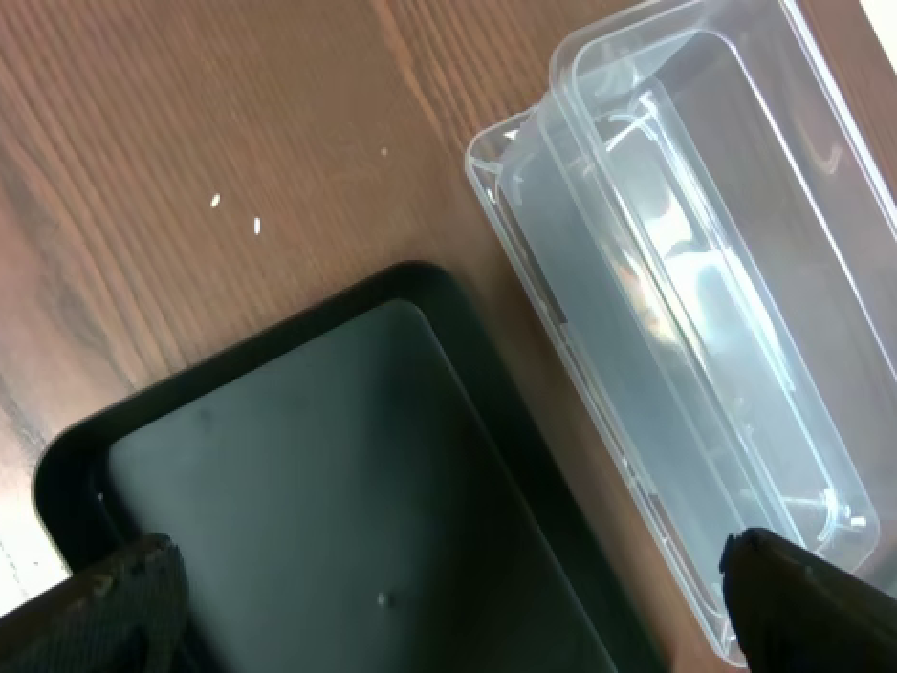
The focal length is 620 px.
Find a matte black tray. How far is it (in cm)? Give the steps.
Pixel: (333, 459)
Edges: (182, 656), (551, 458)
Size in the image = √((551 - 182)² + (656 - 458)²) = 419 px
Physical size ≈ 18.9 cm
Depth = focal length × physical size / size in the image = 620 × 18.9 / 419 = 28.0 cm
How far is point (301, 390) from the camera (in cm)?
29.1
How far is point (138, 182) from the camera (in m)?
0.283
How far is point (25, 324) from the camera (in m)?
0.262
